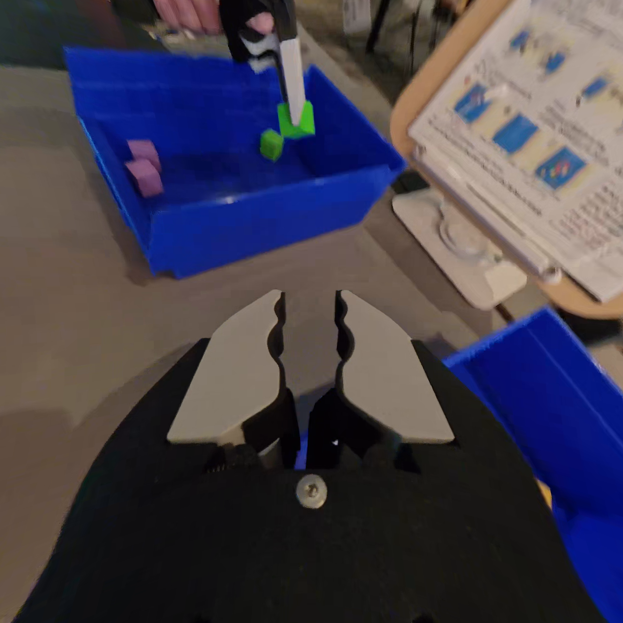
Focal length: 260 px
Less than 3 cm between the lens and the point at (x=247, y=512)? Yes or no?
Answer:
No
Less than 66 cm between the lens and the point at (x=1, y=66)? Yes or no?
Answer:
Yes
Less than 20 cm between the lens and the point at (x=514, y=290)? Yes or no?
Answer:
No
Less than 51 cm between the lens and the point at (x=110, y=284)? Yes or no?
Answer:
Yes
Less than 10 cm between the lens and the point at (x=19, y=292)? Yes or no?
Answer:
No
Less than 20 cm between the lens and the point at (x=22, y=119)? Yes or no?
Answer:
No
